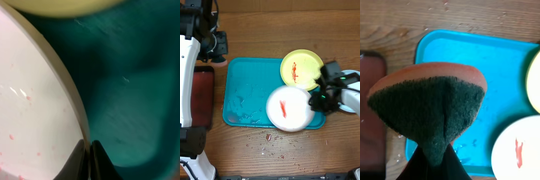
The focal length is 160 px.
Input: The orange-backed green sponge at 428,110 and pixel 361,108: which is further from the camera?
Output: Pixel 361,108
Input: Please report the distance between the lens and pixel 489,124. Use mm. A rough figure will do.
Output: 377 millimeters
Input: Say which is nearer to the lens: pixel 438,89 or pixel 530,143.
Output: Pixel 438,89
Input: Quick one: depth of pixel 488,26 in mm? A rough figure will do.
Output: 342 millimeters
